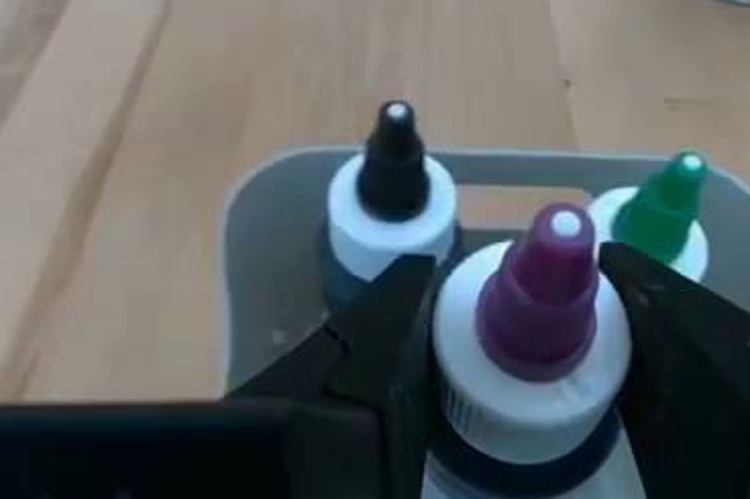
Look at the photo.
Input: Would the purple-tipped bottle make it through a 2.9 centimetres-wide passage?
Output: yes
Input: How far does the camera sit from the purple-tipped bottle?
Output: about 7.5 centimetres
